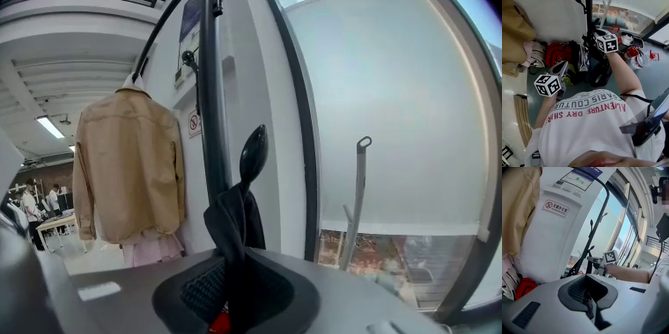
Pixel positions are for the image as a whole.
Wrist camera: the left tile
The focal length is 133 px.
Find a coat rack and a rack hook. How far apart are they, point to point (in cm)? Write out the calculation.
Coat rack: at (211, 93), depth ~ 11.8 cm
Rack hook: at (254, 156), depth ~ 10.8 cm
Difference across the image ~ 8.0 cm
Depth difference = 11.8 - 10.8 = 1.0 cm
Distance = sqrt(difference across the image**2 + depth difference**2) = sqrt(8.0**2 + 1.0**2) = 8.1 cm
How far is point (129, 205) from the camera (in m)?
0.498
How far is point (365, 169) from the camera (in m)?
0.241
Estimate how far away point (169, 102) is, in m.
0.621
